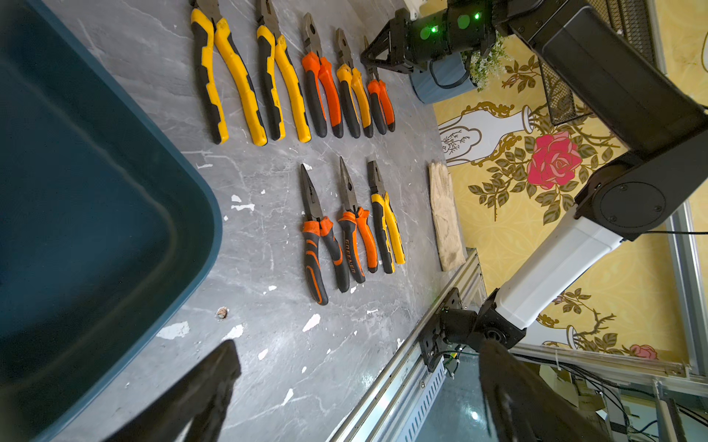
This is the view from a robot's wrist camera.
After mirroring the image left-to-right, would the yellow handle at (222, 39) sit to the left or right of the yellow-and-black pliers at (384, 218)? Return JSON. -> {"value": "right"}
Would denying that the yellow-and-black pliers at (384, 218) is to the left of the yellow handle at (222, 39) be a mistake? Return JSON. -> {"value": "no"}
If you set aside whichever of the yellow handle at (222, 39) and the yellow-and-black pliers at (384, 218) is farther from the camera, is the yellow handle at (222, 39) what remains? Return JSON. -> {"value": "yes"}
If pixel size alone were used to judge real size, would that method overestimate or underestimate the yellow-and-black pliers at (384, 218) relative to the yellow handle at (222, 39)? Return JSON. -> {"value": "underestimate"}
